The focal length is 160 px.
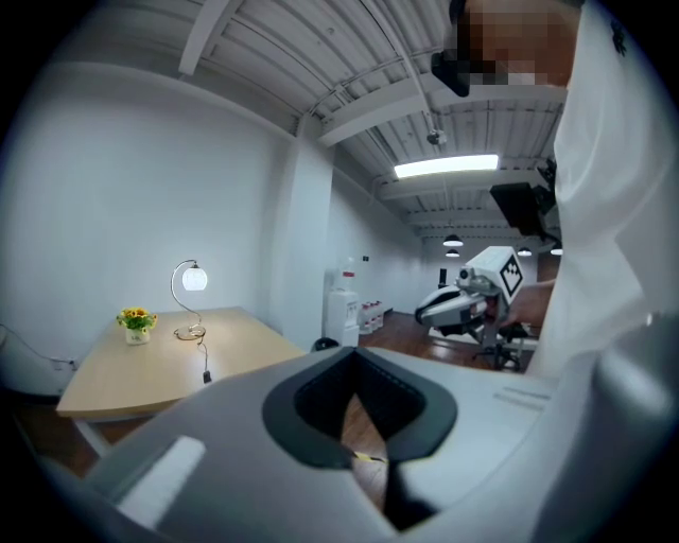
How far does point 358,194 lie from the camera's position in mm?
2660

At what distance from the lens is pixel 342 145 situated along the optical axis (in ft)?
6.788

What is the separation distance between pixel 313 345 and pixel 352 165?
2694 mm

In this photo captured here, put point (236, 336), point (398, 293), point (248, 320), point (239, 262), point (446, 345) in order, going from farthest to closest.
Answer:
point (398, 293) > point (446, 345) > point (239, 262) > point (248, 320) > point (236, 336)

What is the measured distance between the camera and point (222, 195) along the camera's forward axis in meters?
1.091

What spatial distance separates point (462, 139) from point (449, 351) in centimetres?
299.7

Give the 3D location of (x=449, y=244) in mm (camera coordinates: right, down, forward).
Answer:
(2734, -639, 3673)

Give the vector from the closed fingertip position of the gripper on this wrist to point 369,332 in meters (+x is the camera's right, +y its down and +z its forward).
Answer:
(0.453, 1.065, 2.571)

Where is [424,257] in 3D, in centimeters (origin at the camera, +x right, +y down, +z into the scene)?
(282.4, -41.5, 519.0)

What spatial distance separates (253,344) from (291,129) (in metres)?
2.098

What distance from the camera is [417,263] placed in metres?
5.621

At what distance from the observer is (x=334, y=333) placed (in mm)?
1882

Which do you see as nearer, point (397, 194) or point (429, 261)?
point (397, 194)

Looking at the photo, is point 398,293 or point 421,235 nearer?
point 398,293

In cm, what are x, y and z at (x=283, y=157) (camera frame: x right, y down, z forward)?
(-66.2, -124.1, 150.0)

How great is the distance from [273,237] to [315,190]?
2.228 feet

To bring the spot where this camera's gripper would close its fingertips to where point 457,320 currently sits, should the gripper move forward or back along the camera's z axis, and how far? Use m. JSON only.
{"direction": "forward", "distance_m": 0.088}

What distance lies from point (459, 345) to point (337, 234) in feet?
8.763

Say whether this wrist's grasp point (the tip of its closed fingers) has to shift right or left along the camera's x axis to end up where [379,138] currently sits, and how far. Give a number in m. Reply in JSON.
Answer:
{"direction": "right", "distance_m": 0.483}

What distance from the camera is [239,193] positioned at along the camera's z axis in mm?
1206

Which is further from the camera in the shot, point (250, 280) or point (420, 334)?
point (420, 334)

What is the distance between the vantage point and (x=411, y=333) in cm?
273.2

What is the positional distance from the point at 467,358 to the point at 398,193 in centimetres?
301.6

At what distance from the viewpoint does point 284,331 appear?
1404mm

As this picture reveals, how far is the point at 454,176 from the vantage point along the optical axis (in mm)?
2134

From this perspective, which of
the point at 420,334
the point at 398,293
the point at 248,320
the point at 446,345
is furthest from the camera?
the point at 398,293

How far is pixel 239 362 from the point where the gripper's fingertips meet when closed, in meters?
0.688
